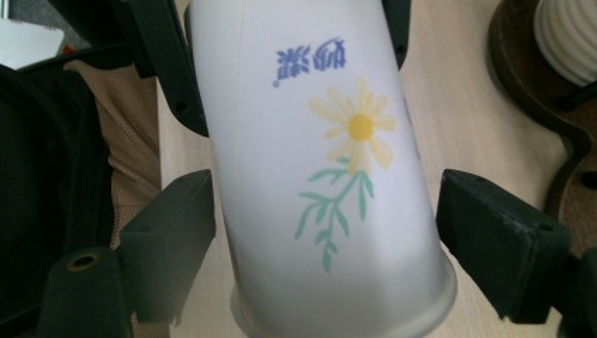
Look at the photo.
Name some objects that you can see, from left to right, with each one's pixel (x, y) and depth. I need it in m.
black fabric bag: [55, 171], 0.231 m
white ribbed cup: [328, 214], 0.066 m
dark brown wooden tray: [517, 59], 0.152 m

